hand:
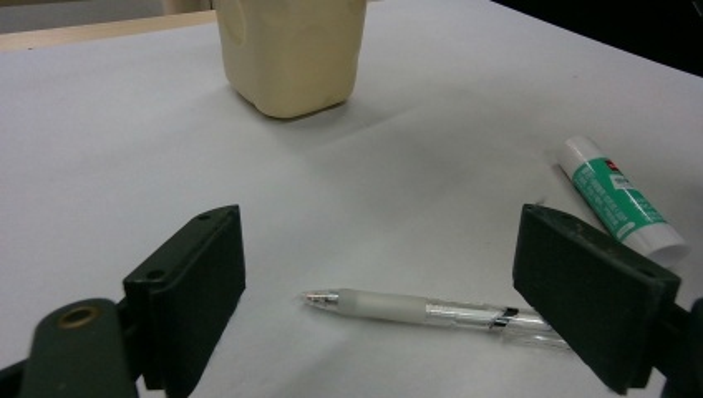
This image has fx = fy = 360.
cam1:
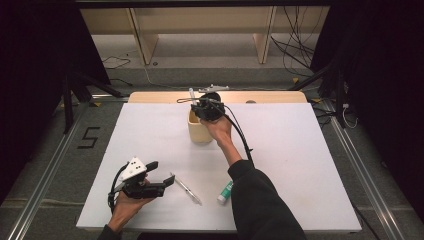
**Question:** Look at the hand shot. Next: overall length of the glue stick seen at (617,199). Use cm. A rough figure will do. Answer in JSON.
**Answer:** {"result_cm": 10}

